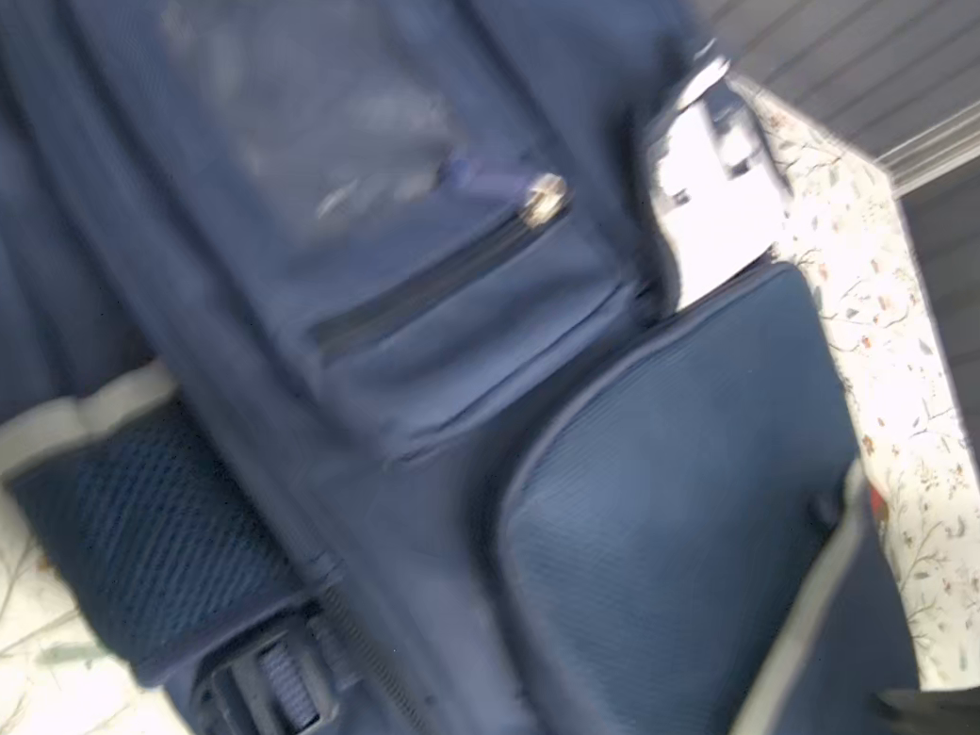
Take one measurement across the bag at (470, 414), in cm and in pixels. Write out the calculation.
True span ≈ 29.8 cm
Edge pixels: (62, 575), (803, 283)
Span in pixels = √((803 - 62)² + (575 - 283)²) = 796 px
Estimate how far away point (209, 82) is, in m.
0.177
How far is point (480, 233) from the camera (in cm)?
19.6
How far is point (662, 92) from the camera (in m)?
0.253
